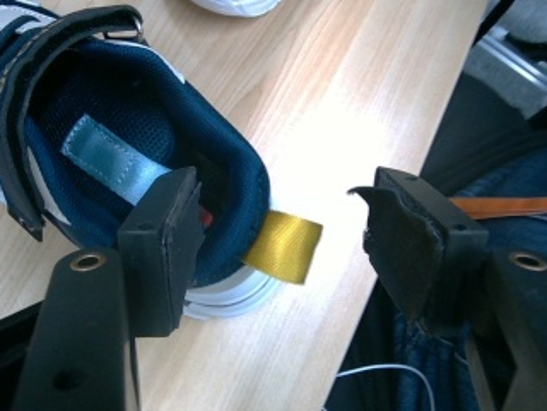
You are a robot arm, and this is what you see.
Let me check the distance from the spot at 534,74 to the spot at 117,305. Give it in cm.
153.7
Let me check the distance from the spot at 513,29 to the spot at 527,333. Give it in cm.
153.5
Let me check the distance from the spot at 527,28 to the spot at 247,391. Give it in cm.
153.3
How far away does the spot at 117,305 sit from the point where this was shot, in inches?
2.4
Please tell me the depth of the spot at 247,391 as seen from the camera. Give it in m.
0.204
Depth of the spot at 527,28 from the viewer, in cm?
126.2
